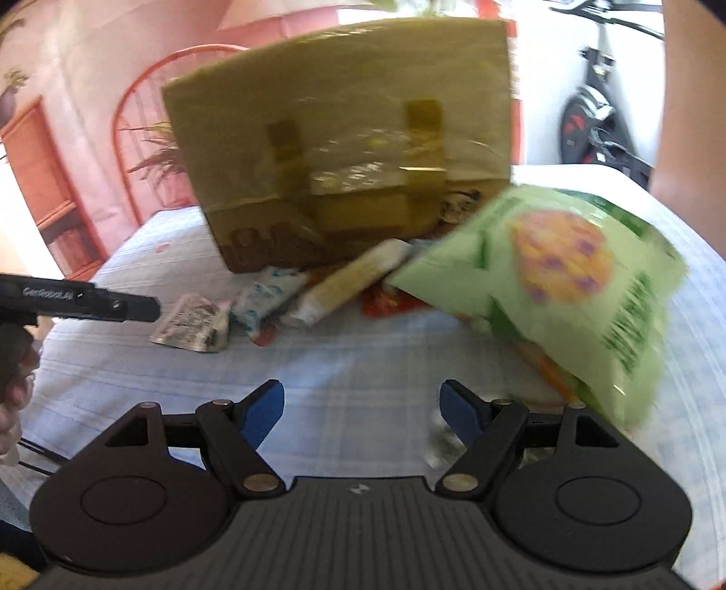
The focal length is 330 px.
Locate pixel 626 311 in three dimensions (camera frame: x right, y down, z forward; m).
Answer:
(0.109, 0.005, 0.106)

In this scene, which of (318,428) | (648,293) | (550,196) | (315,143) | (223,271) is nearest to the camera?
(648,293)

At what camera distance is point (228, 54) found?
1.511 feet

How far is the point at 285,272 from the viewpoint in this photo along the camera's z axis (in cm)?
26.6

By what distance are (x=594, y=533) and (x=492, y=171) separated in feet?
0.87

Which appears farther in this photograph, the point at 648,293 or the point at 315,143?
the point at 315,143

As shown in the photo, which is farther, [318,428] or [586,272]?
[318,428]

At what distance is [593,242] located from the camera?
0.12m

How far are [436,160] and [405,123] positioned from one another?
3.7cm

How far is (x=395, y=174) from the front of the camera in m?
0.25

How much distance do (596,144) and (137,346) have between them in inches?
43.84

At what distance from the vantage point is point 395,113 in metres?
0.22

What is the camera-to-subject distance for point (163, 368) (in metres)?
0.26

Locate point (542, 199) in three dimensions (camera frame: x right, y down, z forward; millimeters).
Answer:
(96, -53, 152)

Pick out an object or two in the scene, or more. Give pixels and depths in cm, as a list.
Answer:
- green bag (567, 281): 12.0 cm

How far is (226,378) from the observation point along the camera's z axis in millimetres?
239

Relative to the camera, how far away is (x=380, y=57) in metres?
0.20

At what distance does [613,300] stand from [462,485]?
4.23 inches
